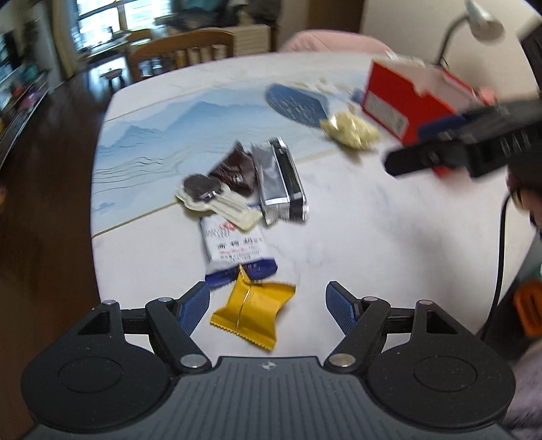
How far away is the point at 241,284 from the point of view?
206 millimetres

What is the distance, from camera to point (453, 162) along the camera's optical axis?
0.106 m

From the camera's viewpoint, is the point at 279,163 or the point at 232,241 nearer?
the point at 232,241

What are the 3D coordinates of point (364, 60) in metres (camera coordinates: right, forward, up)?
(0.317, 0.668, 0.546)

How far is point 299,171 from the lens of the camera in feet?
1.027

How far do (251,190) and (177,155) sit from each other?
12.8cm

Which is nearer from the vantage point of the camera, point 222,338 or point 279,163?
point 222,338

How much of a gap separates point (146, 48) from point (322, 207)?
3.113ft

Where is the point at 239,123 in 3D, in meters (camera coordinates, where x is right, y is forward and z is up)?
(-0.046, 0.378, 0.161)

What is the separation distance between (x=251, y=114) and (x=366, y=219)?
0.849 ft

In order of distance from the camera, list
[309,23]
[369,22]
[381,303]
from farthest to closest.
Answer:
[309,23] → [369,22] → [381,303]

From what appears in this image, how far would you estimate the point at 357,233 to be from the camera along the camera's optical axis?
0.260 m

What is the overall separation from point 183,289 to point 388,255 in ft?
0.678

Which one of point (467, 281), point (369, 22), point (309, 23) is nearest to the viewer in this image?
point (467, 281)

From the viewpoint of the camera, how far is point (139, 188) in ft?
0.951

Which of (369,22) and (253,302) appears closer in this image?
(253,302)

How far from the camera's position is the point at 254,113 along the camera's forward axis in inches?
15.69

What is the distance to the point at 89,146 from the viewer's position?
5.279 feet

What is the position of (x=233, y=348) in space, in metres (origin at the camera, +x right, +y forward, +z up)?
(-0.028, 0.188, -0.099)

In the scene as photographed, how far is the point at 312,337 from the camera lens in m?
0.195

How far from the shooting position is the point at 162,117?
1.288ft

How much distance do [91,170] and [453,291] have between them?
6.373ft

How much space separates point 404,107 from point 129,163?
432 millimetres
